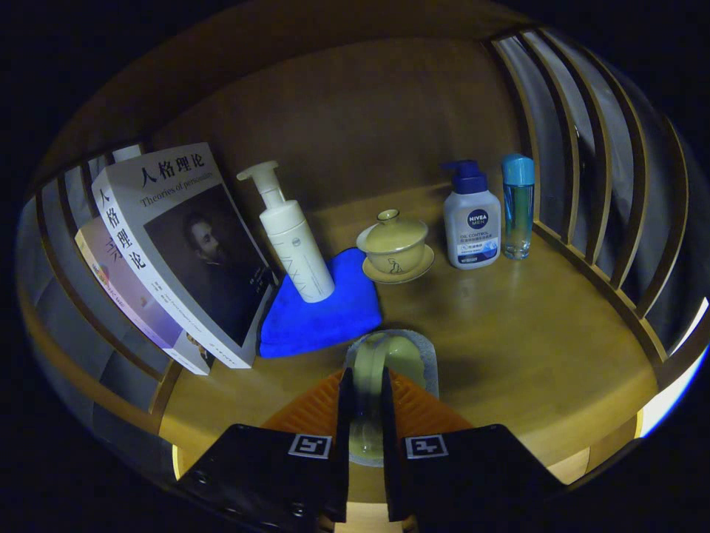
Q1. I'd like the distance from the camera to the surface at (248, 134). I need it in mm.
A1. roughly 247 millimeters

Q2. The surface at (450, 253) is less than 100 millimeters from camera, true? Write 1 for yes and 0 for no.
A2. 0

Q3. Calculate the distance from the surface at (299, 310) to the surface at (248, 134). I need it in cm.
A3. roughly 26.3 centimeters

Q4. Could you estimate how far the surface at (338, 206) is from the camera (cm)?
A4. roughly 31.1 centimeters

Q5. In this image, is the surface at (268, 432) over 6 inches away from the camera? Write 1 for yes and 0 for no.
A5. 0

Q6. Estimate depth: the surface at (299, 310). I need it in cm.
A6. roughly 25.3 centimeters

